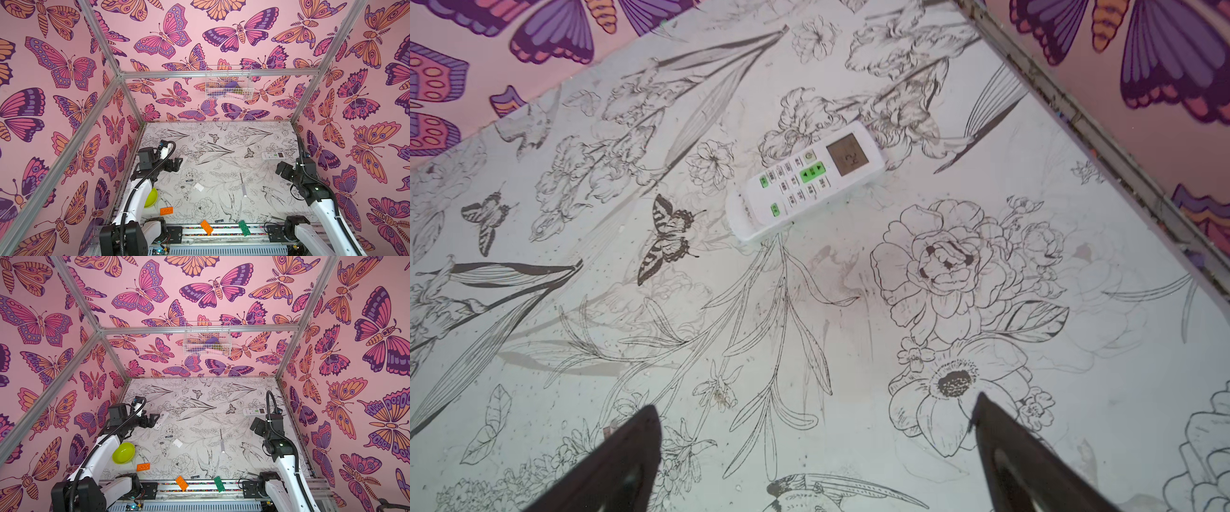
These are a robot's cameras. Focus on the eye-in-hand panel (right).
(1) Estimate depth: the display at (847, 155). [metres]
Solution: Looks like 0.282 metres.
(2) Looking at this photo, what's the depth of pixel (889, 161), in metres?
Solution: I'd say 0.289 metres.
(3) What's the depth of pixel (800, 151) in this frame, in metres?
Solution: I'd estimate 0.292 metres.
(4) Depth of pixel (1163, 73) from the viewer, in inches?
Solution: Somewhere near 9.2 inches.
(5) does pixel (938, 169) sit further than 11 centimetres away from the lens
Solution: Yes
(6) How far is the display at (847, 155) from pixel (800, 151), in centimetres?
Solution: About 4.5 centimetres apart.
